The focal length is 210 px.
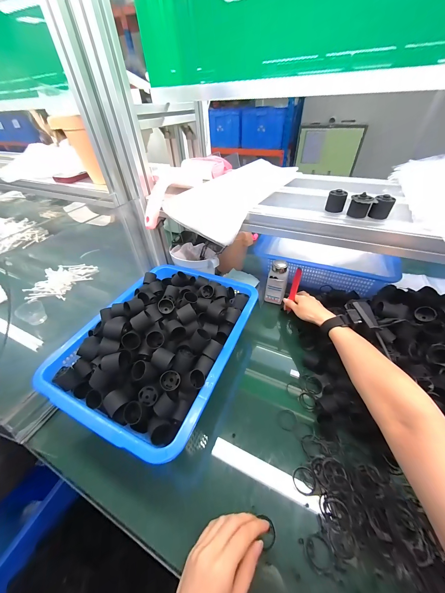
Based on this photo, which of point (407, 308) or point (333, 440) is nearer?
point (333, 440)

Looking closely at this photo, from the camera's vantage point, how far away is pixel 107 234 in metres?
1.261

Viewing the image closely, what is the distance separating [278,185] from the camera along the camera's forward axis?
52.7cm

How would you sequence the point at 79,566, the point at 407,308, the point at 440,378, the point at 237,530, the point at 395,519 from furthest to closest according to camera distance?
the point at 79,566 > the point at 407,308 > the point at 440,378 > the point at 395,519 > the point at 237,530

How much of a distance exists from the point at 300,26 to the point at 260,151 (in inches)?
85.03

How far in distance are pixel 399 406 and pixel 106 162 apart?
2.275 feet

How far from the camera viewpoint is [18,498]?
897 millimetres

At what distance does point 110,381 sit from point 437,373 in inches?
22.75

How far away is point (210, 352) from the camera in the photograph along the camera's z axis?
1.238 feet

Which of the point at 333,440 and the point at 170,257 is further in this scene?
the point at 170,257

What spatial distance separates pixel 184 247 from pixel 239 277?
18.8cm

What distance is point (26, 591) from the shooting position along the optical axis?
1.779ft

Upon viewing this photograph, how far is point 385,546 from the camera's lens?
0.285 metres

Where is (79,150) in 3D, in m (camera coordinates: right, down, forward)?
(-0.364, -0.372, 0.540)

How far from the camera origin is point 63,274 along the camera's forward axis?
0.768 m

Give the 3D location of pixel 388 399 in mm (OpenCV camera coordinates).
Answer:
(229, 143, 294)

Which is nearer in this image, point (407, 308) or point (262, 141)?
point (407, 308)

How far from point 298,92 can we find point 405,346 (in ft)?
2.598

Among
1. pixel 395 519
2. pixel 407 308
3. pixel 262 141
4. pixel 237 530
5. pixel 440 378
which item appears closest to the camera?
pixel 237 530

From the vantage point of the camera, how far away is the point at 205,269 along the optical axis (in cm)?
62.0

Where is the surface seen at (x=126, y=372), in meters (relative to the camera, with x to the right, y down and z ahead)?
(-0.160, 0.127, 0.353)

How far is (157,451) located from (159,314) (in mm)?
220

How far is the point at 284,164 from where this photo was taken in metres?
2.333
